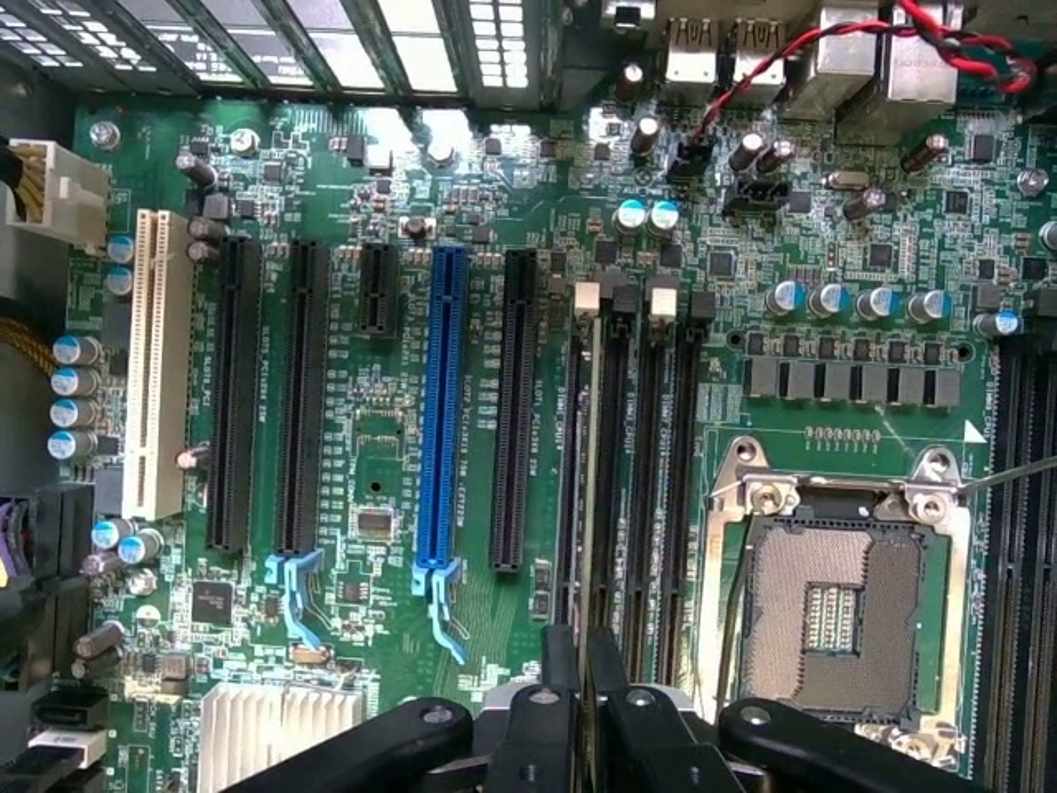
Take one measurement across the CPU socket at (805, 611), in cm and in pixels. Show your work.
Physical span ≈ 5.1 cm
Opposite edges: (742, 605), (914, 623)
Span in pixels = √((914 − 742)² + (623 − 605)²) = 173 px
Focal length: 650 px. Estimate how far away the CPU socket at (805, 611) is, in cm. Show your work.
Depth = focal length × physical span / span in pixels = 650 × 5.1 / 173 = 19.2 cm
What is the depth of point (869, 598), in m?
0.19
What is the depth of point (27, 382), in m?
0.19
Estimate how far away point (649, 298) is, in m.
0.18
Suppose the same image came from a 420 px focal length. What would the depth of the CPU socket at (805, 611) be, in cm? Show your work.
Depth = focal length × physical span / span in pixels = 420 × 5.1 / 173 = 12.4 cm
